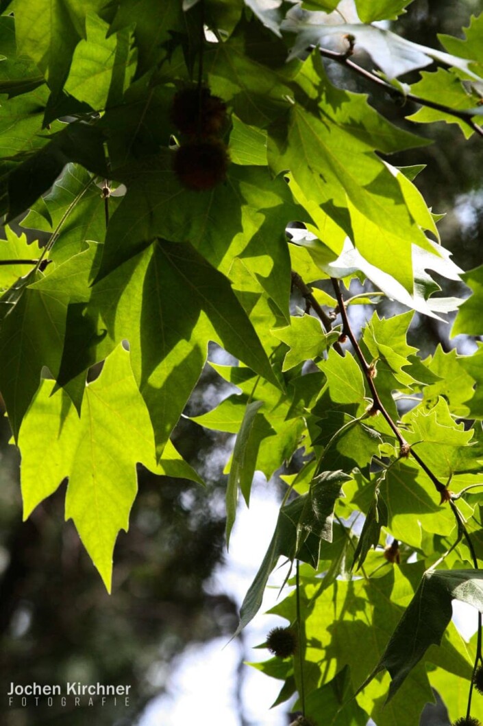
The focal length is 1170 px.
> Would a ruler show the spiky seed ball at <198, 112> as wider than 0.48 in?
yes
